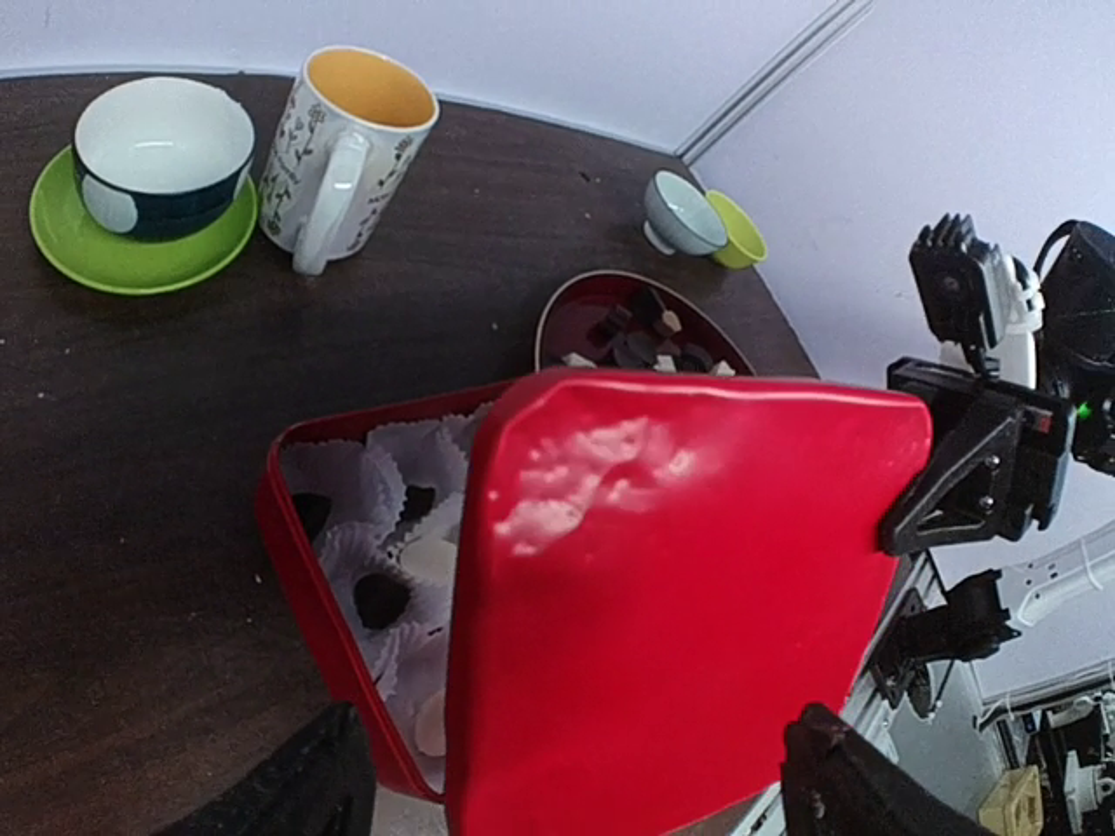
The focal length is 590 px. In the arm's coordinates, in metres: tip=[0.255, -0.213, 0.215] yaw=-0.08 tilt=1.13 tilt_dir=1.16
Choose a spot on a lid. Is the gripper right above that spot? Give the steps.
Lid: pixel (675, 575)
Going straight down, the gripper lands at: (323, 749)
Gap right in the image ~ 0.041 m
Gap up in the image ~ 0.045 m
Image right, in the arm's axes = (cos(yaw), sin(yaw)) = (cos(-0.08), sin(-0.08)) = (0.997, -0.080)
Image up, in the arm's axes = (-sin(yaw), cos(yaw)) = (0.080, 0.997)
Move = gap right * image right + gap up * image up = 0.041 * (0.997, -0.080) + 0.045 * (0.080, 0.997) = (0.044, 0.042) m
New position = tip + move = (0.255, -0.213) + (0.044, 0.042) = (0.299, -0.171) m
Distance to move = sqrt(0.044**2 + 0.042**2) = 0.061 m
Lined up (within 0.02 m)? 0.061 >= 0.02, so no
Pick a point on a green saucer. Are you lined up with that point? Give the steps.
Green saucer: pixel (110, 262)
Going straight down, the gripper lands at: (323, 749)
Gap right in the image ~ -0.190 m
Gap up in the image ~ 0.209 m
Image right, in the arm's axes = (cos(yaw), sin(yaw)) = (cos(-0.08), sin(-0.08)) = (0.997, -0.080)
Image up, in the arm's axes = (-sin(yaw), cos(yaw)) = (0.080, 0.997)
Move = gap right * image right + gap up * image up = -0.190 * (0.997, -0.080) + 0.209 * (0.080, 0.997) = (-0.173, 0.224) m
New position = tip + move = (0.255, -0.213) + (-0.173, 0.224) = (0.082, 0.011) m
Distance to move = sqrt((-0.173)**2 + 0.224**2) = 0.283 m
Lined up (within 0.02 m)? 0.283 >= 0.02, so no
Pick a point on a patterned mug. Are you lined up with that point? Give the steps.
Patterned mug: pixel (345, 161)
Going straight down, the gripper lands at: (323, 749)
Gap right in the image ~ -0.082 m, after correcting for the viewing angle (in raw pixels, the point is right of the landing spot)
Gap up in the image ~ 0.255 m
Image right, in the arm's axes = (cos(yaw), sin(yaw)) = (cos(-0.08), sin(-0.08)) = (0.997, -0.080)
Image up, in the arm's axes = (-sin(yaw), cos(yaw)) = (0.080, 0.997)
Move = gap right * image right + gap up * image up = -0.082 * (0.997, -0.080) + 0.255 * (0.080, 0.997) = (-0.061, 0.261) m
New position = tip + move = (0.255, -0.213) + (-0.061, 0.261) = (0.194, 0.048) m
Distance to move = sqrt((-0.061)**2 + 0.261**2) = 0.268 m
Lined up (within 0.02 m)? 0.268 >= 0.02, so no
